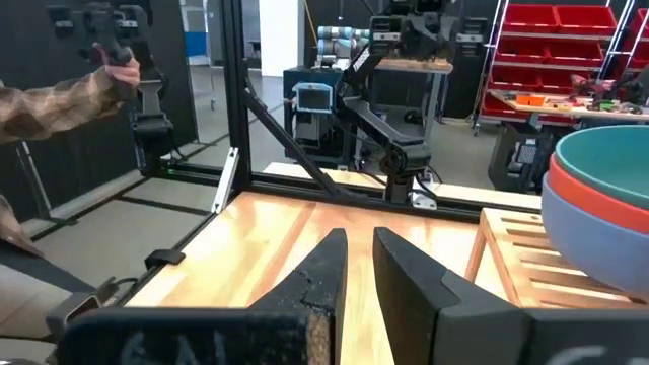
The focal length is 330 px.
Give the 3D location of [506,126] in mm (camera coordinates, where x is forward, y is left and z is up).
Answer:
(2764, -1538, 495)

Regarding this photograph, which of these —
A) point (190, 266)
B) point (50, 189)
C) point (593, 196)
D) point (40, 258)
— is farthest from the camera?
point (50, 189)

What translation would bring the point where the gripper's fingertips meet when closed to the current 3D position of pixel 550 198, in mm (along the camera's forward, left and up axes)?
(176, -187, 6)

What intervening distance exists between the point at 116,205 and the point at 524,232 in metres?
2.646

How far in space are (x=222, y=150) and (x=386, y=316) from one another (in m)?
3.554

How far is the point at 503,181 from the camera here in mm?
2716

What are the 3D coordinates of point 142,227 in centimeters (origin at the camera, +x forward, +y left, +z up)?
(210.2, 118.5, -28.0)

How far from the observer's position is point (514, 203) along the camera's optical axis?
2.433ft

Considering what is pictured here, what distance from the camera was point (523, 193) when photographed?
269.6 centimetres

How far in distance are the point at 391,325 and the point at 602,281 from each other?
0.278 m

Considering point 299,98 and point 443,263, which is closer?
point 443,263

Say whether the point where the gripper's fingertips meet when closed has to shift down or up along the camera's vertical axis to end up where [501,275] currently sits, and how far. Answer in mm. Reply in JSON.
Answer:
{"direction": "down", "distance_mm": 67}

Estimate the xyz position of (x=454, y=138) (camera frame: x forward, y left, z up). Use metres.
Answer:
(4.060, -1.607, 0.573)

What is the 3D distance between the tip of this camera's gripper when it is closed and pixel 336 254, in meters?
0.028

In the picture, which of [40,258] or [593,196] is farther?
[40,258]

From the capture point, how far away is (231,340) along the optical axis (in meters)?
0.035

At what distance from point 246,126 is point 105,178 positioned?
2.471 metres

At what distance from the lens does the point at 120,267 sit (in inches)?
68.99

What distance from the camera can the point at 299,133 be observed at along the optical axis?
2.965 m

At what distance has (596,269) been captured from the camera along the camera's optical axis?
0.842ft

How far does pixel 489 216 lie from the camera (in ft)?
1.239

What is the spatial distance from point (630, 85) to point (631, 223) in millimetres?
3257

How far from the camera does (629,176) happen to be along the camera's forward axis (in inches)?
12.41

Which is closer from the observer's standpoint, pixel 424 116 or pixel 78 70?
pixel 78 70

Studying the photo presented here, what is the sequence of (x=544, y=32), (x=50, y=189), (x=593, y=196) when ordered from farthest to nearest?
(x=544, y=32) → (x=50, y=189) → (x=593, y=196)

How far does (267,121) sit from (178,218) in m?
1.795

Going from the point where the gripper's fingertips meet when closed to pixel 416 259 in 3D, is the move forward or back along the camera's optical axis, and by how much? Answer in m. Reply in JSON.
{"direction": "back", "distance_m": 0.030}
